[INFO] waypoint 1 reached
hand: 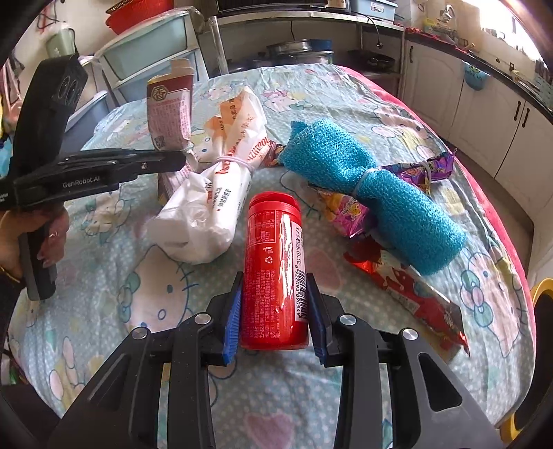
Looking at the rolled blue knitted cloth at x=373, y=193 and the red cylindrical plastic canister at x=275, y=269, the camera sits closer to the red cylindrical plastic canister.
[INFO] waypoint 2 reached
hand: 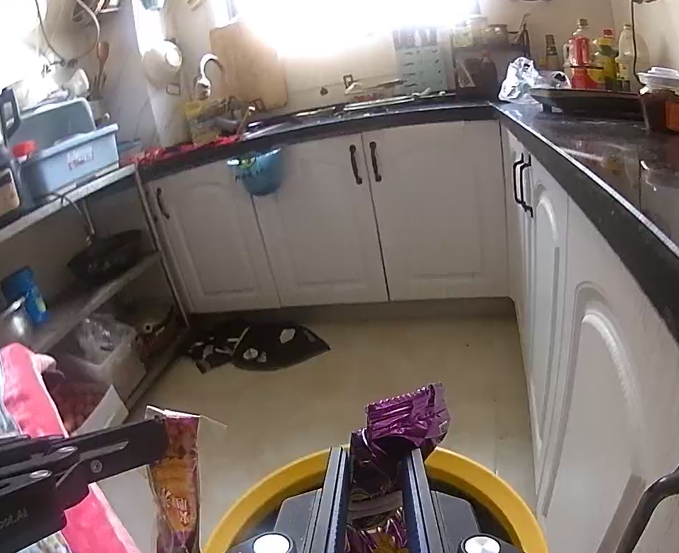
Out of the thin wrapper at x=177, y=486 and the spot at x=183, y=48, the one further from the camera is the spot at x=183, y=48.
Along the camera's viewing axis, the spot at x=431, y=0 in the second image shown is 1547 mm out.
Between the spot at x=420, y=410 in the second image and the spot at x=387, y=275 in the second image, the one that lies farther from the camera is the spot at x=387, y=275 in the second image.
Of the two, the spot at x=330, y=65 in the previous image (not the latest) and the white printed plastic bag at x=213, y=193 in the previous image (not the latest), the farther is the spot at x=330, y=65 in the previous image (not the latest).
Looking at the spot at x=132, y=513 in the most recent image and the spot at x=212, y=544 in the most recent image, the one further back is the spot at x=132, y=513 in the most recent image.
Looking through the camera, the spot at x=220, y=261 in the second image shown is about 1623 mm away.
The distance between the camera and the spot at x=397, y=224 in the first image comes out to 118 mm.
